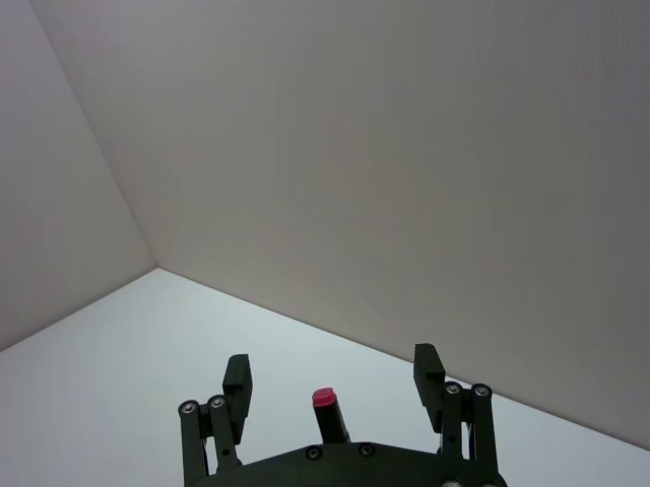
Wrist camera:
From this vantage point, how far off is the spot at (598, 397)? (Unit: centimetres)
31.0
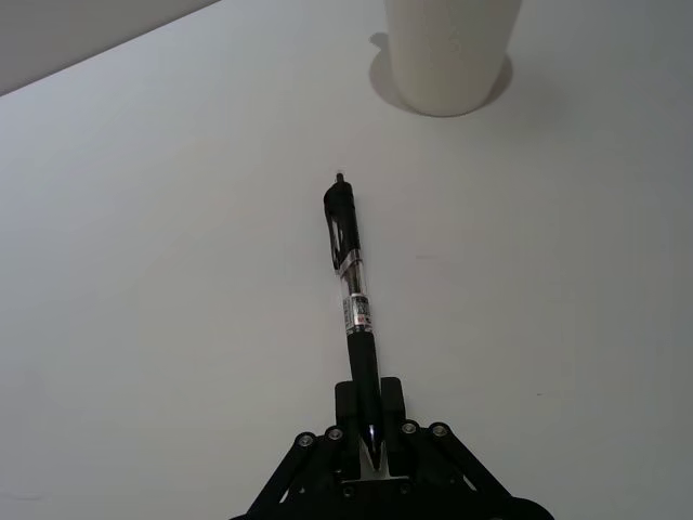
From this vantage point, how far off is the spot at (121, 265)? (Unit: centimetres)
19.7
